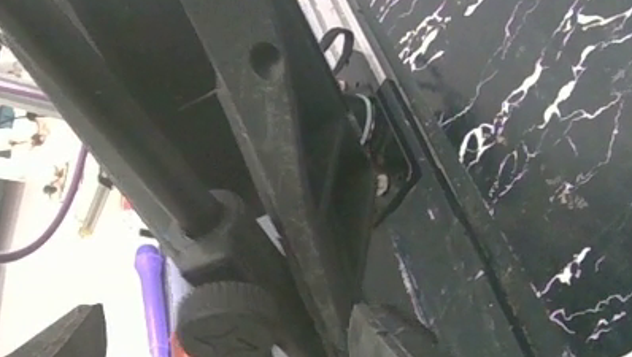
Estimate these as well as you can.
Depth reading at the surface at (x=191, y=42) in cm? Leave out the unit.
19.4
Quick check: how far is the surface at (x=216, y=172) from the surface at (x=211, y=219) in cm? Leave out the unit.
6.7
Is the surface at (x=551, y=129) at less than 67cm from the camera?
yes
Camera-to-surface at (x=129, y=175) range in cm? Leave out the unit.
13.9
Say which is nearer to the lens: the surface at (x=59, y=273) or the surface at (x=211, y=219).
surface at (x=211, y=219)
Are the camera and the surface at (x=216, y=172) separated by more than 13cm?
yes
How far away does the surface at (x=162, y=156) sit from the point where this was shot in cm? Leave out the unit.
13.8
